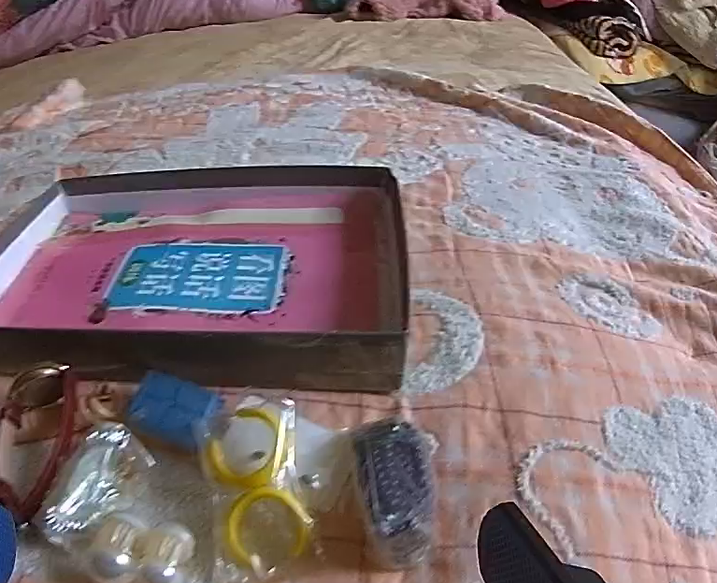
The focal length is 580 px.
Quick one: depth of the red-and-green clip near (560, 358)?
Not in this picture.
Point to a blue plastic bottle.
Not in this picture.
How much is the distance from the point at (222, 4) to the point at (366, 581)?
61.8in.
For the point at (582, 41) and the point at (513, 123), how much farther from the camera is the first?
30.0in.
